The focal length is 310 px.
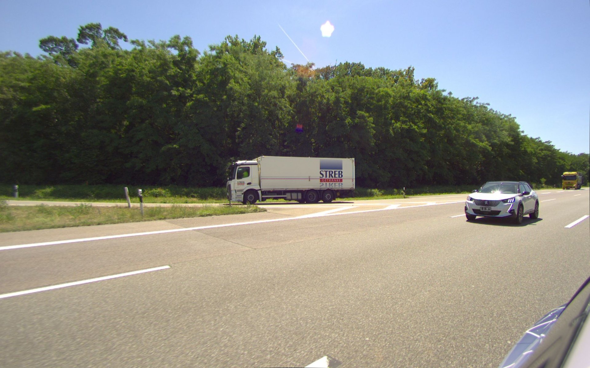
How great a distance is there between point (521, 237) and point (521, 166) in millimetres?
82461

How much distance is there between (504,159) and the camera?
61807mm

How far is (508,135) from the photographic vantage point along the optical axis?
61286 millimetres

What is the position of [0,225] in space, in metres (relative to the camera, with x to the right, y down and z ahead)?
(-8.81, 1.32, 9.24)

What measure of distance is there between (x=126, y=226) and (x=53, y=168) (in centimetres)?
2951

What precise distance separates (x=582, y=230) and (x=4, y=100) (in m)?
45.7

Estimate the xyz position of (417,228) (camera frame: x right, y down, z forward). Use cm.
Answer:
(394, 143, 952)

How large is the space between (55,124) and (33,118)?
2275 millimetres

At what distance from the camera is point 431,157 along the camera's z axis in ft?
169

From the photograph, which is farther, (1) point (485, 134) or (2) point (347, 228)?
(1) point (485, 134)

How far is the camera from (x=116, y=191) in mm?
26708

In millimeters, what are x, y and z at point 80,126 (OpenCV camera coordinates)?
(-22391, -5522, 32426)

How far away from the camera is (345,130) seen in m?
35.4

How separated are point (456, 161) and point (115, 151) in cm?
5207

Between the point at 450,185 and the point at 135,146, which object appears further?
the point at 450,185

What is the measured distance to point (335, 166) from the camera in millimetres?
23176

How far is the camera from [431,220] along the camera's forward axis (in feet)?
37.1

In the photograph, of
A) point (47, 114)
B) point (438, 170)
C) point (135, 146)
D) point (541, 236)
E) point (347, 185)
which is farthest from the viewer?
point (438, 170)

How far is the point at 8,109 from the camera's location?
3116 cm

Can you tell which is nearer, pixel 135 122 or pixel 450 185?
pixel 135 122

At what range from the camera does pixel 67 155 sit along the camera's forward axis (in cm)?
3013

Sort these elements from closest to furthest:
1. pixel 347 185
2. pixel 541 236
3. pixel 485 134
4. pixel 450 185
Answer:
pixel 541 236, pixel 347 185, pixel 450 185, pixel 485 134

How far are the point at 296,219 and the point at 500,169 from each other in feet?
216
